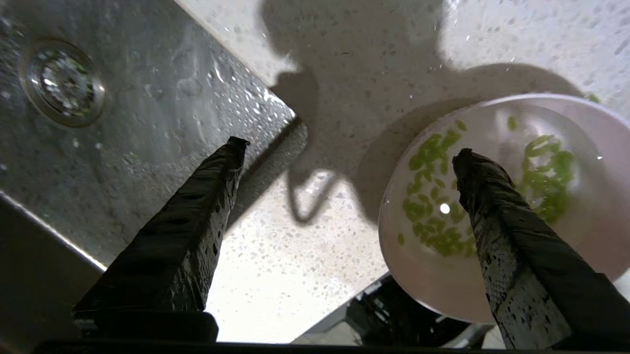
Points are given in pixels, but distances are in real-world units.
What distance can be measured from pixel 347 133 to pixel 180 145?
12.2 cm

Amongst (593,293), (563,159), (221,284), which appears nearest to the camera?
(593,293)

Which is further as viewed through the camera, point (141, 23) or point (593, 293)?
point (141, 23)

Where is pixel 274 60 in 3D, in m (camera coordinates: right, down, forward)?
(-0.028, -0.075, 0.195)

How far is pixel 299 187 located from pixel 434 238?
95 mm

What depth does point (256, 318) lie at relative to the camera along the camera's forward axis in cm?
27.5

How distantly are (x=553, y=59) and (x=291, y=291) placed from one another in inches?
9.16

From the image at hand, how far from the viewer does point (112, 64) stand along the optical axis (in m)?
0.21

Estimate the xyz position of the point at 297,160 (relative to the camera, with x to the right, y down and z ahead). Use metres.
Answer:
(-0.015, -0.015, 0.214)

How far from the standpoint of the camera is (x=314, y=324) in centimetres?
26.5

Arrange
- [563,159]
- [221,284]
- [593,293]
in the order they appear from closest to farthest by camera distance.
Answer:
[593,293]
[563,159]
[221,284]

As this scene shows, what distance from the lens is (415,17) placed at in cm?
17.5

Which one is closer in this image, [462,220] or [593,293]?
[593,293]

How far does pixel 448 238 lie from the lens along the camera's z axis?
0.664 ft

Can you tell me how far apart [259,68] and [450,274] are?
0.18m

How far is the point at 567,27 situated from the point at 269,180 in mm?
192

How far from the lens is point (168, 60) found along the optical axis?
0.20 meters

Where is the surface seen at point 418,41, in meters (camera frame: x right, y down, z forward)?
(0.056, -0.079, 0.177)

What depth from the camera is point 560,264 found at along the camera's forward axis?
0.08 metres

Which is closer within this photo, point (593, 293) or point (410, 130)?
point (593, 293)

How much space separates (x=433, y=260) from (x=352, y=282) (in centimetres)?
6.9

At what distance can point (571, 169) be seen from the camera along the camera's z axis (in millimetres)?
183

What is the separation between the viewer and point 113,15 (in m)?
0.20
